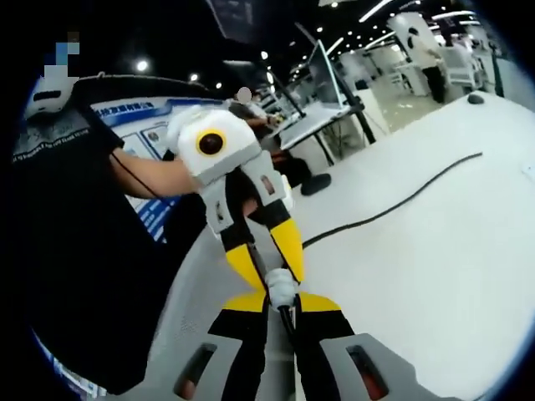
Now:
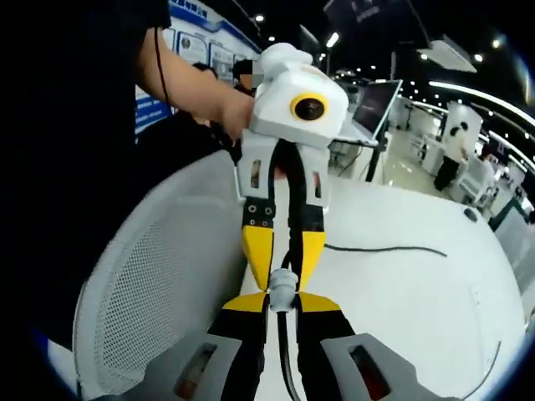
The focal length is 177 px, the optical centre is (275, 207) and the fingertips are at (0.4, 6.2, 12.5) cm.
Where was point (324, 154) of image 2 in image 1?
[263, 158]
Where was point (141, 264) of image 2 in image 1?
[193, 326]
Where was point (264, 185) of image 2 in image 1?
[227, 215]
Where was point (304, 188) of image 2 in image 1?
[259, 195]
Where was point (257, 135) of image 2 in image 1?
[209, 185]
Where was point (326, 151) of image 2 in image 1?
[263, 155]
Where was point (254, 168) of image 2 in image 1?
[218, 208]
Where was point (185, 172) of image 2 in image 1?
[199, 242]
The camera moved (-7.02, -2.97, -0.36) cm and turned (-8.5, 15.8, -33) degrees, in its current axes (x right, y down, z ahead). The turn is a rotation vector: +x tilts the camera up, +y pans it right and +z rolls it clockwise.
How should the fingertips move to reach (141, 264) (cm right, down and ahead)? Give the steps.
In image 1: (193, 326)
Lens distortion: too large to triangulate
Depth by eye ~ 16.6 cm
Right of the camera ~ -16.8 cm
Down from the camera ~ 7.1 cm
Offset = (right, down, depth) - fingertips = (-16.8, 7.1, 16.6) - (0.4, 6.2, 12.5) = (-17.2, 0.9, 4.1) cm
Between the fingers? no
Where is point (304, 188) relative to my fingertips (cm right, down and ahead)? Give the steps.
In image 1: (259, 195)
Lens distortion: small
With the camera's turn undone = (259, 195) rotated by (8.5, -15.8, 33) degrees = (227, 146)
Disparity in x = 227 - 304 = -77 px
Pixels from centre = 227 - 275 = -48 px
Depth = (focal length * move right - pixels from centre * move ahead) / disparity = (177 * (-7.02) - (-48) * (-0.36)) / (-77) = (-1242.54 - 17.28) / (-77) = -1259.82 / (-77) = 16.4 cm
Right of the camera = (x - centre x) * depth / focal length = (304 - 275) * 16.4 / 177 = 2.7 cm
Down from the camera = (y - centre y) * depth / focal length = (188 - 207) * 16.4 / 177 = -1.8 cm
Offset = (right, down, depth) - fingertips = (2.7, -1.8, 16.4) - (0.4, 6.2, 12.5) = (2.3, -8.0, 3.9) cm
Between the fingers? no
